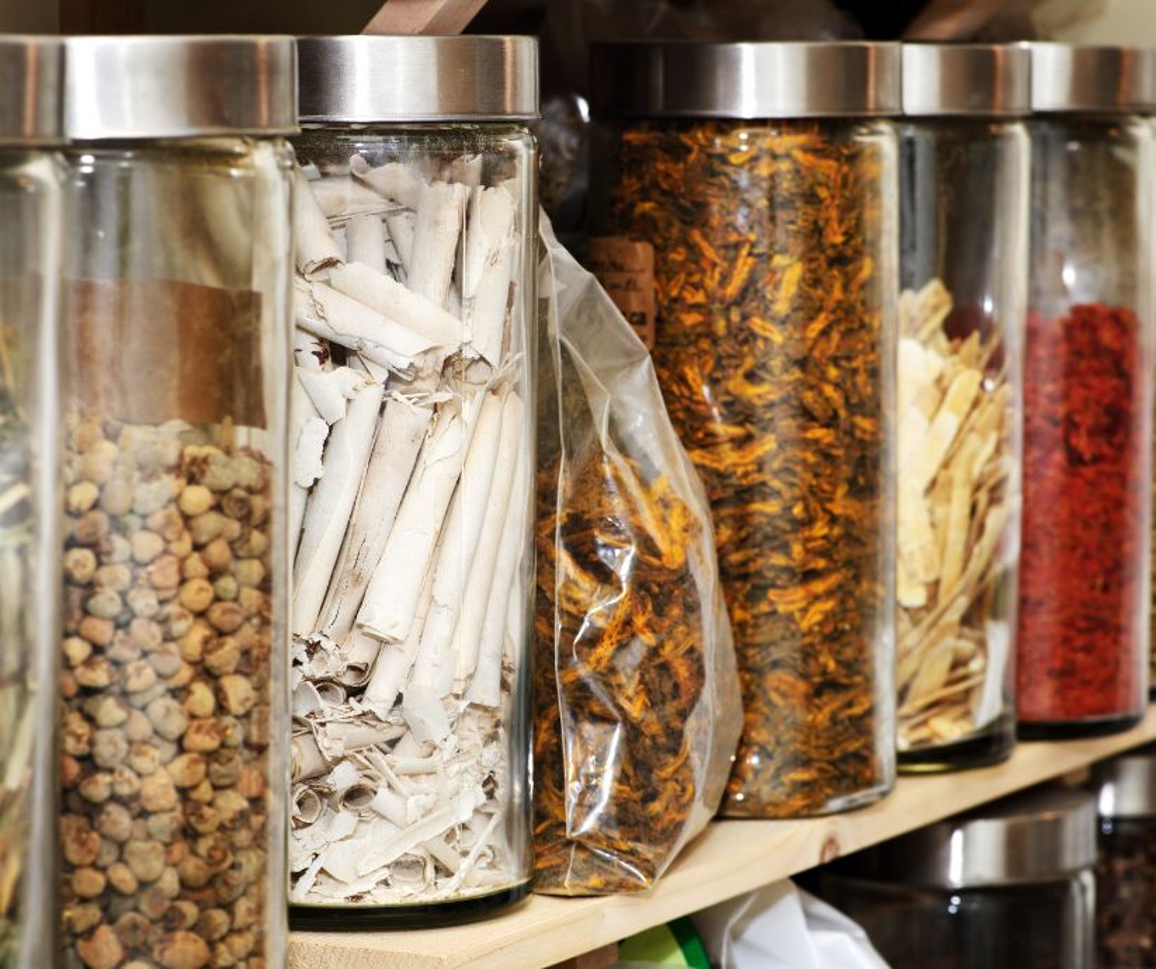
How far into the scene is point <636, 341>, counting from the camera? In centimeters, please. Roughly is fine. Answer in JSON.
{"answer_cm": 107}
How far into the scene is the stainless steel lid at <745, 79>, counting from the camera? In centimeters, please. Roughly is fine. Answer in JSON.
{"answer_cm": 108}
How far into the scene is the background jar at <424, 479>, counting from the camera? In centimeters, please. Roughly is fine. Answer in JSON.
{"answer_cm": 96}
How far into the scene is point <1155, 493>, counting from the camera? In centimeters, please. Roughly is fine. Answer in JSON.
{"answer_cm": 135}
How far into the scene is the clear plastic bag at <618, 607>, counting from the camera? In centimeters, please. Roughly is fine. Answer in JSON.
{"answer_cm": 103}
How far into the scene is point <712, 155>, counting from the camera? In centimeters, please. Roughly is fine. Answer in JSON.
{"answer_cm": 109}
